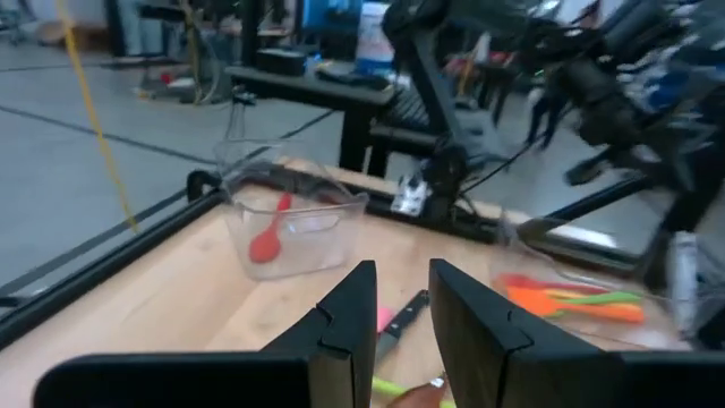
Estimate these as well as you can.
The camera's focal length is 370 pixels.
(1) Reading the image line by line, starting at the top like a page of text, which of the black-handled knife located at (406, 316) or the red spoon located at (265, 247) comes earlier? Format: JSON
Solution: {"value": "the red spoon"}
(2) Suppose I rotate this shot 90° counterclockwise to make it portrait. Will the black-handled knife located at (406, 316) sit higher or lower in the frame than the red spoon located at (265, 247)? Format: JSON
Solution: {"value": "higher"}
(3) If a scanner read the photo column by column starting from the right, which would it reach first: the red spoon located at (265, 247) or the black-handled knife located at (406, 316)? Format: JSON
Solution: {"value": "the black-handled knife"}
